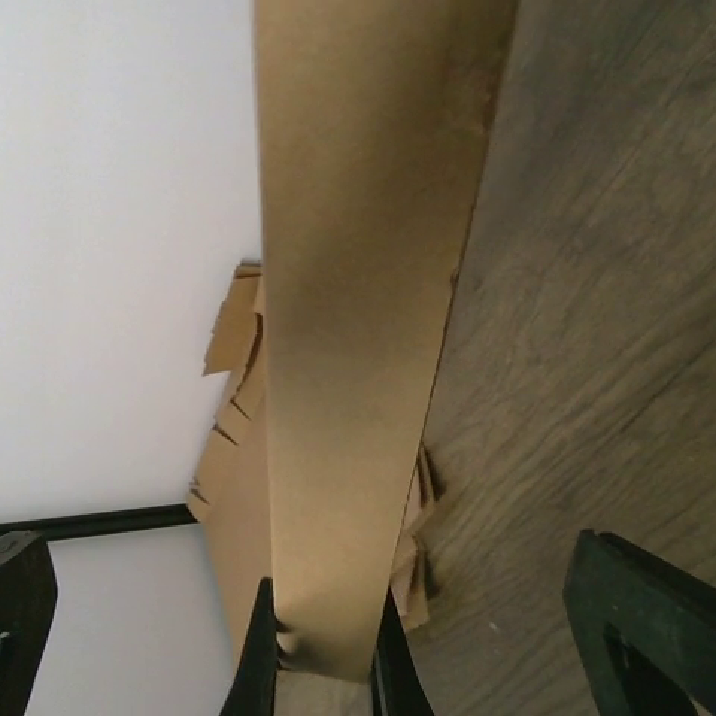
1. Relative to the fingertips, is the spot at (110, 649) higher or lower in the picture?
Lower
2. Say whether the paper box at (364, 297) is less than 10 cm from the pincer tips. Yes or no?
Yes
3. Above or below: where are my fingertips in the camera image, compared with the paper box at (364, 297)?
Below
